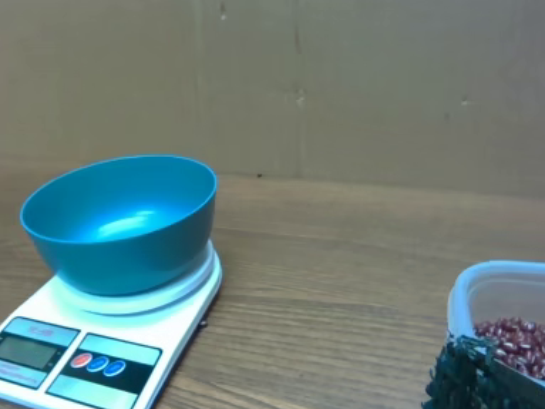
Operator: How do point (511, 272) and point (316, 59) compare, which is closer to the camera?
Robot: point (511, 272)
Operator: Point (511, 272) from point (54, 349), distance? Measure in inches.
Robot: about 12.9 inches
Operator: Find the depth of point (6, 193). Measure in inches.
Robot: about 25.9 inches
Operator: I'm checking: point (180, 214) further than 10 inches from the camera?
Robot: yes
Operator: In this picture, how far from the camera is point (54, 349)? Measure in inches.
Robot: about 13.2 inches
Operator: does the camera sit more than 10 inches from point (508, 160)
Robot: yes
